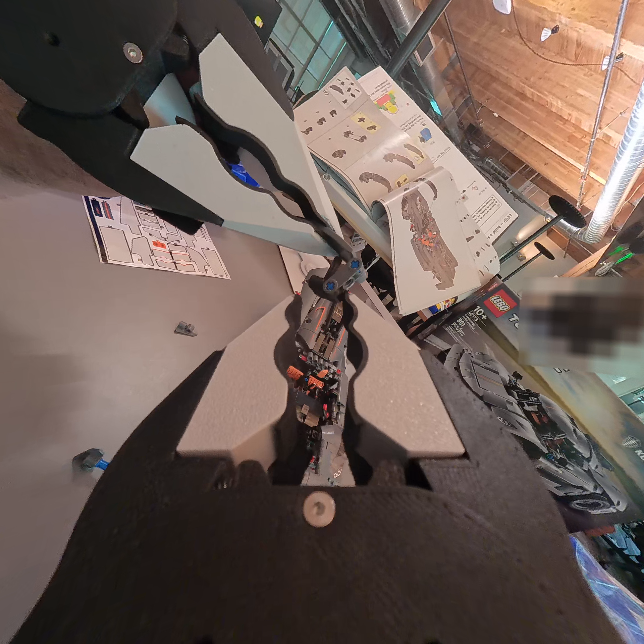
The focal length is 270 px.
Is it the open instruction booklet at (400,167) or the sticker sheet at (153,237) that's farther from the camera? open instruction booklet
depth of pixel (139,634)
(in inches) 1.4
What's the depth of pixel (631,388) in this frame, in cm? 446.0
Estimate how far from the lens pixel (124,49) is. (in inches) 3.9
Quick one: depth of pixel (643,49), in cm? 231.9
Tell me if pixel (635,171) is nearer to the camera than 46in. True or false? false
